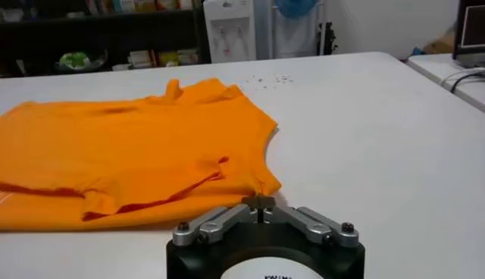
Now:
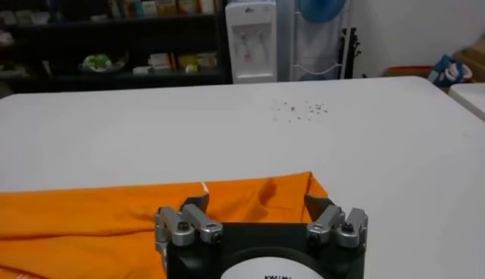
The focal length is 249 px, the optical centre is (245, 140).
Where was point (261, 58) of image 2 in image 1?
[241, 53]
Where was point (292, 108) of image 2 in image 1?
[260, 80]
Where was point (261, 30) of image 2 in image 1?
[239, 24]
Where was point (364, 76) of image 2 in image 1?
hidden
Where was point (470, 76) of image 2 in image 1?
hidden
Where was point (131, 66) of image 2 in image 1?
[110, 64]
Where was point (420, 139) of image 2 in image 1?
[377, 98]
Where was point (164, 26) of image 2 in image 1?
[143, 24]
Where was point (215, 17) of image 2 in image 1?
[194, 12]
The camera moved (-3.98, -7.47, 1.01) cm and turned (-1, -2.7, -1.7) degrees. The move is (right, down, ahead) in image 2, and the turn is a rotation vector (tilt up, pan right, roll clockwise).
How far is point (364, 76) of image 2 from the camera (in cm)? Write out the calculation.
Same point in image 1: hidden, so can't triangulate
Depth by eye ≈ 172.9 cm
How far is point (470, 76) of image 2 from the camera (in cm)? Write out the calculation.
Same point in image 1: hidden, so can't triangulate
Depth by eye ≈ 154.2 cm
